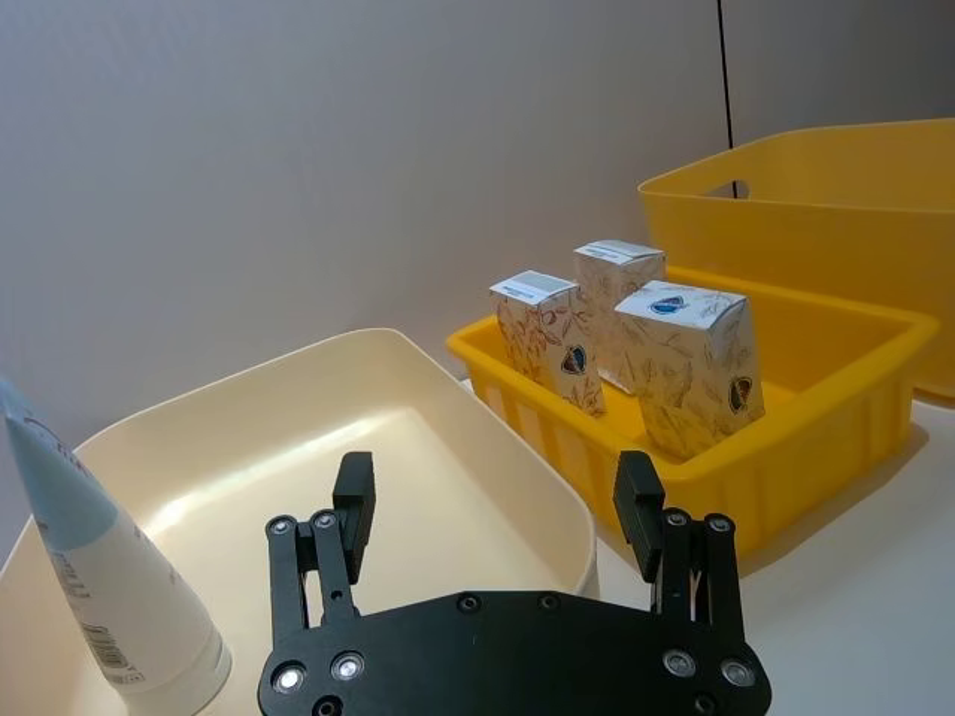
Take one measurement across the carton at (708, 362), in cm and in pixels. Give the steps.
Actual size: about 6.3 cm
Endpoints: (636, 374), (757, 355)
Apparent size = sqrt((757 - 636)^2 + (374 - 355)^2) = 122 px
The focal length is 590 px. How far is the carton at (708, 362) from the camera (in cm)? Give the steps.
Depth = focal length * actual size / apparent size = 590 * 6.3 / 122 = 30.5 cm
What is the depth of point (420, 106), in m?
0.446
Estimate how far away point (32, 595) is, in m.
0.296
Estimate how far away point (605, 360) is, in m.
0.439
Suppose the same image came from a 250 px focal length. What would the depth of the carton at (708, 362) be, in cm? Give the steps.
Depth = focal length * actual size / apparent size = 250 * 6.3 / 122 = 12.9 cm
